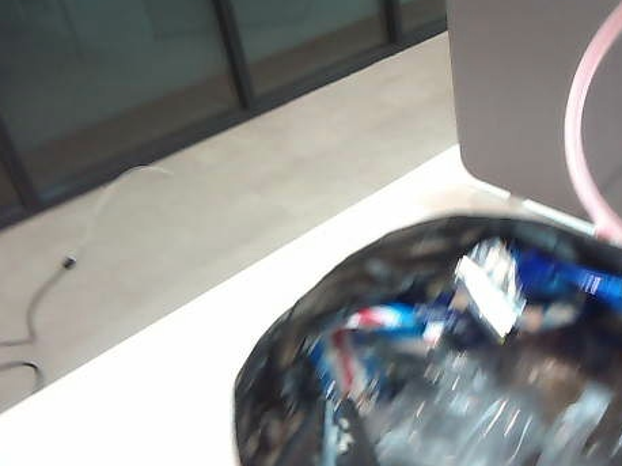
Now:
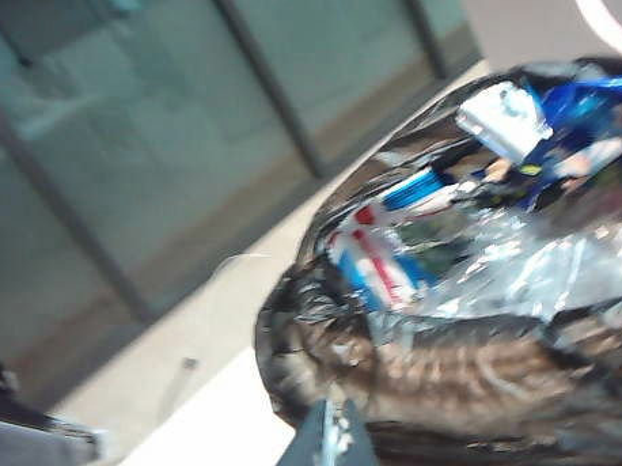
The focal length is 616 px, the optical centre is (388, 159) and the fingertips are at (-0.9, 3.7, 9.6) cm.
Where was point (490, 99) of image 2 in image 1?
[485, 262]
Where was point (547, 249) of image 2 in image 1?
[497, 412]
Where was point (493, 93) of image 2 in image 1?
[487, 251]
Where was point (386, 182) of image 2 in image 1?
[371, 292]
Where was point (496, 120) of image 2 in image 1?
[488, 292]
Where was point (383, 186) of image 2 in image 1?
[368, 296]
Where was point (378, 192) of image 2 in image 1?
[362, 300]
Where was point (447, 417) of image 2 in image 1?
out of view
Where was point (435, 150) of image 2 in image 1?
[419, 270]
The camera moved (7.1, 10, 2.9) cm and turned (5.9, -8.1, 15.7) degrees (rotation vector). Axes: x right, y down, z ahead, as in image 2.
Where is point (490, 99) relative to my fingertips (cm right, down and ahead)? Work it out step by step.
Same point in image 1: (485, 262)
Lens distortion: small
Corrected for the turn = (485, 262) rotated by (-5.9, 8.1, -15.7) degrees = (614, 288)
Shift in y = 288 - 99 = 189 px
Pixels from centre = 288 - 159 = 129 px
Depth = (focal length × move down - pixels from centre × move ahead) / shift = (616 × 10 - 129 × 2.9) / 189 = (6160 - 374.1) / 189 = 5785.9 / 189 = 30.6 cm
Right of the camera = (x - centre x) × depth / focal length = (490 - 388) × 30.6 / 616 = 5.1 cm
Down from the camera = (y - centre y) × depth / focal length = (99 - 159) × 30.6 / 616 = -3.0 cm
Offset = (right, down, depth) - fingertips = (5.1, -3.0, 30.6) - (-0.9, 3.7, 9.6) = (6.0, -6.7, 21.0) cm
Between the fingers? no
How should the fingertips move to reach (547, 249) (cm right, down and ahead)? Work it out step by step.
Same point in image 1: (497, 412)
Lens distortion: small
Corrected for the turn = (497, 412) rotated by (-5.9, 8.1, -15.7) degrees = (677, 447)
Shift in y = 447 - 249 = 198 px
Pixels from centre = 447 - 159 = 288 px
Depth = (focal length × move down - pixels from centre × move ahead) / shift = (616 × 10 - 288 × 2.9) / 198 = (6160 - 835.2) / 198 = 5324.8 / 198 = 26.9 cm
Right of the camera = (x - centre x) × depth / focal length = (547 - 388) × 26.9 / 616 = 6.9 cm
Down from the camera = (y - centre y) × depth / focal length = (249 - 159) × 26.9 / 616 = 3.9 cm
Offset = (right, down, depth) - fingertips = (6.9, 3.9, 26.9) - (-0.9, 3.7, 9.6) = (7.8, 0.2, 17.3) cm
Between the fingers? no
